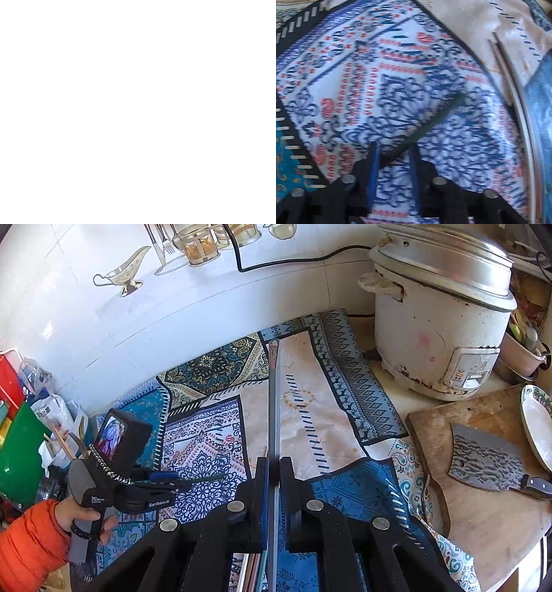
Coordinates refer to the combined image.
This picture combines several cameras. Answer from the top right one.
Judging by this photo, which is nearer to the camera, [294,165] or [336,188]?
[336,188]

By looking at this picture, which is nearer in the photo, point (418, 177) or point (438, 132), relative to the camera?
point (418, 177)

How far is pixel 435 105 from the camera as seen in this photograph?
14.1 centimetres

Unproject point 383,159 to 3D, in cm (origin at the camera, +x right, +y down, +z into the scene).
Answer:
(-2.3, 3.8, 12.8)

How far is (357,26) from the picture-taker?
0.463 ft

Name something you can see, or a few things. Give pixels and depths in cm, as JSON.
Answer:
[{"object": "dark chopstick", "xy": [430, 121], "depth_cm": 13.8}, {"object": "patterned cloth", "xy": [346, 82], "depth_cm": 13.1}]

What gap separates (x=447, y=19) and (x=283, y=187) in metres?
0.23

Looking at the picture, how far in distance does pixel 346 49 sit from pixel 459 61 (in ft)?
0.34

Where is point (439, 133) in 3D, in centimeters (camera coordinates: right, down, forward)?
(2.1, 1.8, 13.8)

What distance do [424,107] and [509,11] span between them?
0.19 metres

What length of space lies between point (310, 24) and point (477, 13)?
7.43 inches

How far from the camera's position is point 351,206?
0.06 m

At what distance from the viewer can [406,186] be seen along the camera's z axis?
12.7 cm

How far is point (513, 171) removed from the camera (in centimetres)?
14.5

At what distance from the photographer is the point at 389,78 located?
0.14 m

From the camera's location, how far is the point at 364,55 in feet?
0.45

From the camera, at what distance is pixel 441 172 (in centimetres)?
13.3

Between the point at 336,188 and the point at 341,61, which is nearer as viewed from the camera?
the point at 336,188
